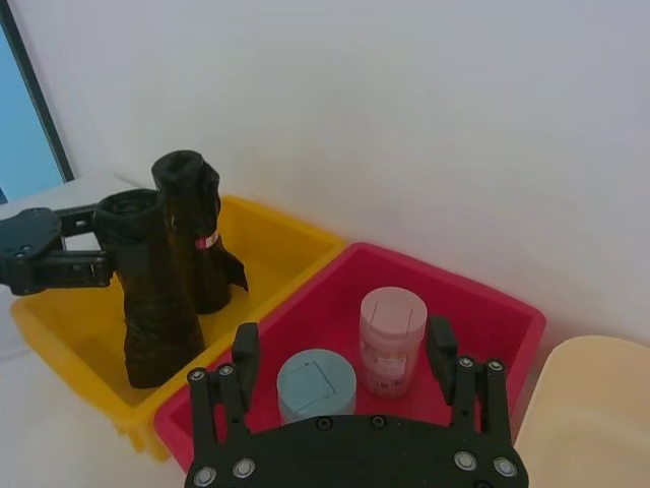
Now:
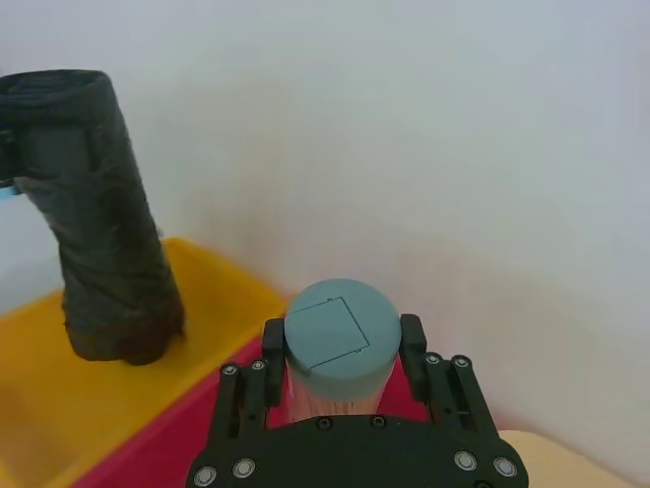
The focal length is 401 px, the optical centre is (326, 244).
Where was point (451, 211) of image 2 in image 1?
[515, 112]
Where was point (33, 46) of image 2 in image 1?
[76, 31]
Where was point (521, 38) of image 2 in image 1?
out of view
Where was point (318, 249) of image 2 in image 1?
[374, 182]
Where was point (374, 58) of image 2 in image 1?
out of view
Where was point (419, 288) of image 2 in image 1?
[484, 203]
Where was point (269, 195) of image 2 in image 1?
[320, 135]
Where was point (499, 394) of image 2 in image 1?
[577, 305]
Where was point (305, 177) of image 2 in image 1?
[356, 108]
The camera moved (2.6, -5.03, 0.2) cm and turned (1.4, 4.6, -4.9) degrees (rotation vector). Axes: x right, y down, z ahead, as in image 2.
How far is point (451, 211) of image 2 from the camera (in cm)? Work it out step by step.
Match in image 1: (515, 112)
Lens distortion: small
Corrected for the turn = (515, 112) rotated by (-1.4, -4.6, 4.9) degrees = (485, 142)
Disparity in y = 142 - 211 = -69 px
Pixels from centre = 142 - 244 = -102 px
Depth = (focal length * move down - pixels from centre * move ahead) / disparity = (401 * (-5.03) - (-102) * 0.2) / (-69) = (-2017.03 - (-20.4)) / (-69) = -1996.63 / (-69) = 28.9 cm
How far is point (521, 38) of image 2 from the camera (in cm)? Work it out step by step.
Match in image 1: out of view, so can't triangulate
Estimated depth ≈ 21.4 cm
